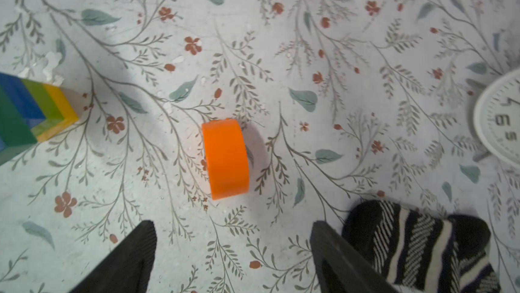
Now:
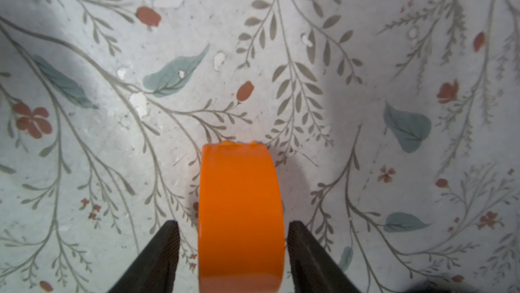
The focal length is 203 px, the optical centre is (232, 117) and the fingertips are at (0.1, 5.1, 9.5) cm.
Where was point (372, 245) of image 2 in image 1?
[314, 175]
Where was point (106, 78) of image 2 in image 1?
[152, 97]
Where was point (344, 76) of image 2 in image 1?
[263, 78]
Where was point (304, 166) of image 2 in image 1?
[257, 128]
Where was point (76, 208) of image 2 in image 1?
[135, 174]
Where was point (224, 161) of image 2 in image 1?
[213, 127]
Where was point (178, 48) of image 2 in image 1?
[184, 78]
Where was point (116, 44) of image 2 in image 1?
[156, 81]
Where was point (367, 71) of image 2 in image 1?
[274, 74]
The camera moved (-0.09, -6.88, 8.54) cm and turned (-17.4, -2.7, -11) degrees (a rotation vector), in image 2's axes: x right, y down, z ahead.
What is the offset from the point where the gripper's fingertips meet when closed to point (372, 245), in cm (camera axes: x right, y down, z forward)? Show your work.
Match in image 1: (314, 175)
Lens distortion: small
Corrected for the turn = (314, 175) rotated by (17.4, 2.7, 11) degrees = (314, 128)
Disparity in y = 128 − 245 = -117 px
Pixels from centre = 128 − 117 = 11 px
Depth = (focal length × move down − pixels from centre × move ahead) / disparity = (203 × (-6.88) − 11 × 8.54) / (-117) = (-1396.64 − 93.94) / (-117) = -1490.58 / (-117) = 12.7 cm
Right of the camera ≈ 8.8 cm
Down from the camera ≈ 7.4 cm
From the fingertips = (right, down, depth) − fingertips = (8.8, 7.4, 12.7) − (0.1, 5.1, 9.5) = (8.7, 2.3, 3.2) cm
Between the fingers? no
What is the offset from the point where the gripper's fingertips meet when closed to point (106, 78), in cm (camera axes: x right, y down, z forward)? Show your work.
Match in image 1: (152, 97)
Lens distortion: small
Corrected for the turn = (152, 97) rotated by (17.4, 2.7, 11) degrees = (168, 16)
Disparity in x = 168 − 106 = 62 px
Pixels from centre = 168 − 232 = -64 px
Depth = (focal length × move right − pixels from centre × move ahead) / disparity = (203 × (-0.09) − (-64) × 8.54) / 62 = (-18.27 − (-546.56)) / 62 = 528.29 / 62 = 8.5 cm
Right of the camera = (x − centre x) × depth / focal length = (106 − 232) × 8.5 / 203 = -5.3 cm
Down from the camera = (y − centre y) × depth / focal length = (78 − 117) × 8.5 / 203 = -1.6 cm
From the fingertips = (right, down, depth) − fingertips = (-5.3, -1.6, 8.5) − (0.1, 5.1, 9.5) = (-5.4, -6.7, -1.0) cm
Between the fingers? no
